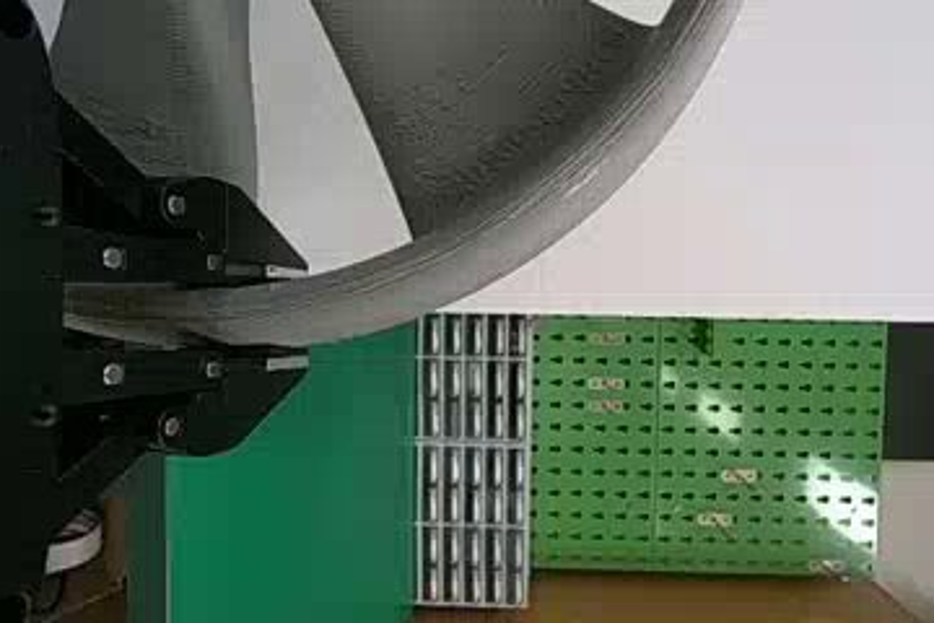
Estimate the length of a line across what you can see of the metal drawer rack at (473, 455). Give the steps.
Physical size ~ 21.7 cm
Edges: (416, 460), (527, 462)
Size in the image = sqrt((527 - 416)**2 + (462 - 460)**2) = 111 px
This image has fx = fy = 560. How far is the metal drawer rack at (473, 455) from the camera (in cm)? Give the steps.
Depth = focal length * physical size / size in the image = 560 * 21.7 / 111 = 109.5 cm
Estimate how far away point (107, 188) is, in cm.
10.5
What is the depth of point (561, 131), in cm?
13.8
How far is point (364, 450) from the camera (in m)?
0.799
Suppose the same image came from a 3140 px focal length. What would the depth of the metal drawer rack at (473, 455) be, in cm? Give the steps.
Depth = focal length * physical size / size in the image = 3140 * 21.7 / 111 = 613.9 cm
